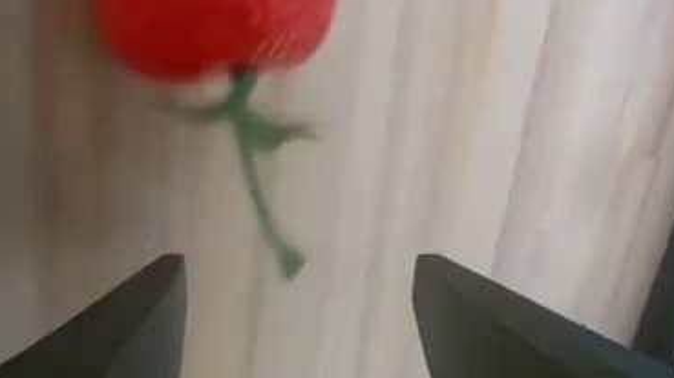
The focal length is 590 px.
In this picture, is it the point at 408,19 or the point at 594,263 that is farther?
the point at 594,263

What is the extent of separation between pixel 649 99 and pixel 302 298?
0.159m

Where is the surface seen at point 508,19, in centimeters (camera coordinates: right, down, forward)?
(4.5, -4.6, 16.5)

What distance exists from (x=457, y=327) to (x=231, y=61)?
0.053 meters

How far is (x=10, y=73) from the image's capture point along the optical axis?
8.9cm

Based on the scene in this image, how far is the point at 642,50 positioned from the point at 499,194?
0.248 feet

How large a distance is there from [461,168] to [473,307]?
0.094 metres

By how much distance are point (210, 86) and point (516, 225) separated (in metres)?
0.131

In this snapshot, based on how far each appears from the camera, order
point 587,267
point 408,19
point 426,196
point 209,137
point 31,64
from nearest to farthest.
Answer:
1. point 31,64
2. point 209,137
3. point 408,19
4. point 426,196
5. point 587,267

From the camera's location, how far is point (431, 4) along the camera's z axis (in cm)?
14.5

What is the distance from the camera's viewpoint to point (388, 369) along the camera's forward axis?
0.196 metres

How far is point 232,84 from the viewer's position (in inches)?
4.28

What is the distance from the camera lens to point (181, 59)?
0.090 m

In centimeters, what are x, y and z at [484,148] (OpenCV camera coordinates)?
(4.2, -1.2, 18.1)

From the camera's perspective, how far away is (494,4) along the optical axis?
0.159m

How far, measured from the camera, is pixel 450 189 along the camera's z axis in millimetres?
178

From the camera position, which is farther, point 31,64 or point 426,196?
point 426,196

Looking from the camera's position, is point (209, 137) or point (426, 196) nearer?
point (209, 137)

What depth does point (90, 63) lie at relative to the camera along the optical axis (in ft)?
0.319

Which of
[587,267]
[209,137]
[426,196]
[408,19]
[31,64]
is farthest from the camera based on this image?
[587,267]

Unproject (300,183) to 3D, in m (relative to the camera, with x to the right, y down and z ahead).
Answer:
(-0.009, -0.001, 0.139)

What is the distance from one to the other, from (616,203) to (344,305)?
0.461ft

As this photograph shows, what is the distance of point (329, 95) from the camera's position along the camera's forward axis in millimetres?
135
